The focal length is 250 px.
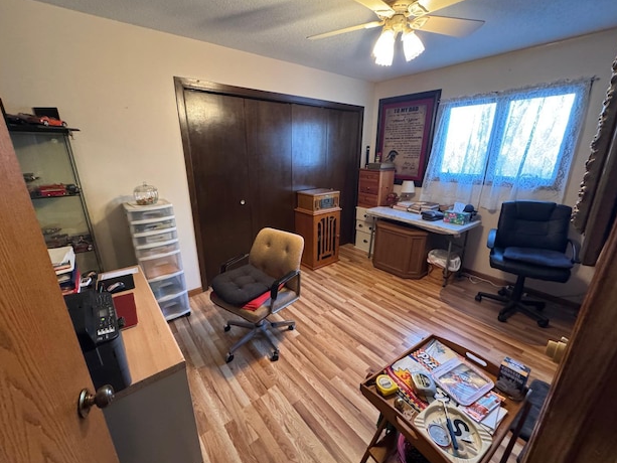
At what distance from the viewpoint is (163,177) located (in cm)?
225

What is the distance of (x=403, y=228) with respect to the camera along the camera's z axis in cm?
302

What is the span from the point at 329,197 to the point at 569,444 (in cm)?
304

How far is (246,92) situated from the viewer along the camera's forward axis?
2.54m

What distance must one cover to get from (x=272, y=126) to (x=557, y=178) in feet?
9.50

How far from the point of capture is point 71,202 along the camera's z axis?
1.83 metres

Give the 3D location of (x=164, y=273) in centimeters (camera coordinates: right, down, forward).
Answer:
(-124, 36, 214)

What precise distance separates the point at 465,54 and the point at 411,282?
2440 millimetres

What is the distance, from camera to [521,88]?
8.20 feet

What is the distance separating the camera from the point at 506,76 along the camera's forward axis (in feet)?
8.46

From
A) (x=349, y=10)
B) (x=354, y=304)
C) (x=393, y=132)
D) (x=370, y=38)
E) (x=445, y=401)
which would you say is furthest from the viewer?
(x=393, y=132)

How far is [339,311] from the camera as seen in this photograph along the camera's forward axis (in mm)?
2464

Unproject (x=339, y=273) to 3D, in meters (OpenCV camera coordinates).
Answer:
(0.40, 0.54, 3.25)

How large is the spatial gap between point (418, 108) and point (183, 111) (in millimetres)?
2782

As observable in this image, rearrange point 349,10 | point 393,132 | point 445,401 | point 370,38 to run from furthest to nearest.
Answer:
point 393,132
point 370,38
point 349,10
point 445,401

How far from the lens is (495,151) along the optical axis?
2.72 m

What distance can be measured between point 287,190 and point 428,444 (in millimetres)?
2735

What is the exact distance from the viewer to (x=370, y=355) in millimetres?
1925

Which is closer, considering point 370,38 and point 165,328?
point 165,328

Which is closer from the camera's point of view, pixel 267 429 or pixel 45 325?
pixel 45 325

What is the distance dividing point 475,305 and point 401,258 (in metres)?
0.88

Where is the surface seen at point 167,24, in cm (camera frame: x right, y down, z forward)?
(-107, -156, 191)

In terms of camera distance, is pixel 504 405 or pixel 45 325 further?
pixel 504 405
